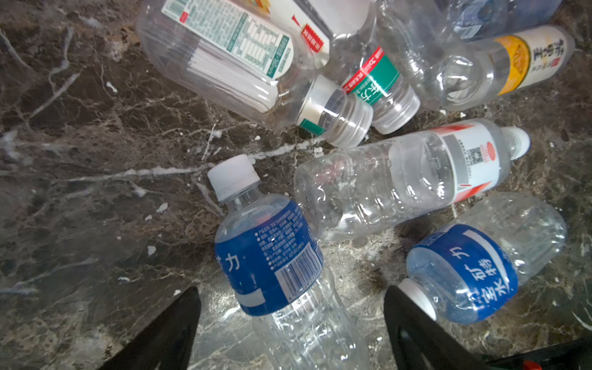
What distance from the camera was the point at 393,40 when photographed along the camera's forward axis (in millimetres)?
179

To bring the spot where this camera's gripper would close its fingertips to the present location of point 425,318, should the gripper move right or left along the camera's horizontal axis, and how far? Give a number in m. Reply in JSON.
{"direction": "right", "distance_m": 0.048}

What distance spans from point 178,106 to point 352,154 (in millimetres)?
145

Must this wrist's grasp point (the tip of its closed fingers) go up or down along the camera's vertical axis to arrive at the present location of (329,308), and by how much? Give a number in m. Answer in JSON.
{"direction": "down", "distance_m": 0.025}

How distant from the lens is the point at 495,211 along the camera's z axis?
0.186 metres

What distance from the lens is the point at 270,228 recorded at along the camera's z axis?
119 millimetres

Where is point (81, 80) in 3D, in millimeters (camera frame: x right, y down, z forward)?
(-159, -70, 158)

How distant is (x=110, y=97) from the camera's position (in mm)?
162

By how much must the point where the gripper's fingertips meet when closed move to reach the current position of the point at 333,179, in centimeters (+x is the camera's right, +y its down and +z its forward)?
(2.9, -5.0, 4.1)

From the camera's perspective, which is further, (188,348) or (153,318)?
(153,318)

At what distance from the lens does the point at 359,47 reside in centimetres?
15.6

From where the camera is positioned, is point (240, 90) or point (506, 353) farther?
point (506, 353)

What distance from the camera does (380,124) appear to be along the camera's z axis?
18.2cm

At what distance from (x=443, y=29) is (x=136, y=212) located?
0.284 meters

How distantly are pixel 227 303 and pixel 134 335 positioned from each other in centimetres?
6.7

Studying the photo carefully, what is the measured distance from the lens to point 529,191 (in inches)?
10.15

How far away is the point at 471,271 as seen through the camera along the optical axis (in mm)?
155

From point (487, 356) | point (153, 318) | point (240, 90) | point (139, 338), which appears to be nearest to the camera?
point (139, 338)

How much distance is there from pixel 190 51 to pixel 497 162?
23.6 cm

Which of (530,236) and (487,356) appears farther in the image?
(487,356)

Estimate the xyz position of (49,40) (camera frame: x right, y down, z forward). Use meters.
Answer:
(-0.181, -0.097, 0.155)

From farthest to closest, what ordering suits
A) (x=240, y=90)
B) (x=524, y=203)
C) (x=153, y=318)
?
(x=524, y=203), (x=153, y=318), (x=240, y=90)

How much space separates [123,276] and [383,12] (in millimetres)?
283

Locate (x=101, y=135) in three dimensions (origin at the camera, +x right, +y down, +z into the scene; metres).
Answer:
(-0.144, -0.031, 0.158)

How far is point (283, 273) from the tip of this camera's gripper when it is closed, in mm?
24

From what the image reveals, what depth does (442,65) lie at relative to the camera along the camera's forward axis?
16.8 centimetres

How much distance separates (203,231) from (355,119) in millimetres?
146
